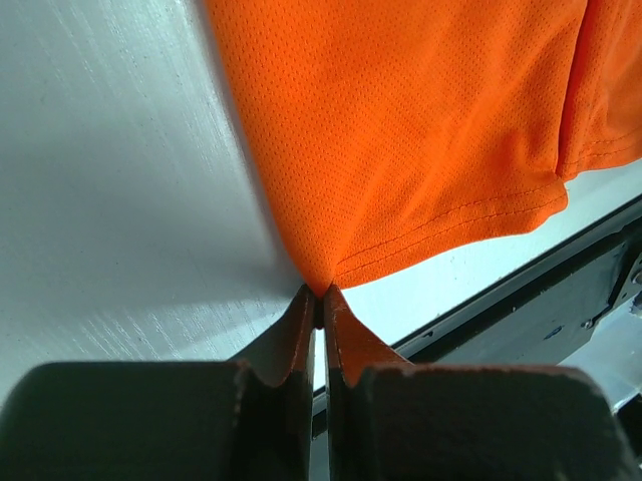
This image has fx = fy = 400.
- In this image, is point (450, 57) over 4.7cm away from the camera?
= Yes.
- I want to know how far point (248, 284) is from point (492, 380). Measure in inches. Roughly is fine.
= 4
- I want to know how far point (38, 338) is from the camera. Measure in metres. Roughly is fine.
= 0.11
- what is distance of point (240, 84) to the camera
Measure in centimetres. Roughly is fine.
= 9
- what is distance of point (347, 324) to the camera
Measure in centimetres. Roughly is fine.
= 10
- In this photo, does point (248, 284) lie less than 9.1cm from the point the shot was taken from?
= No.
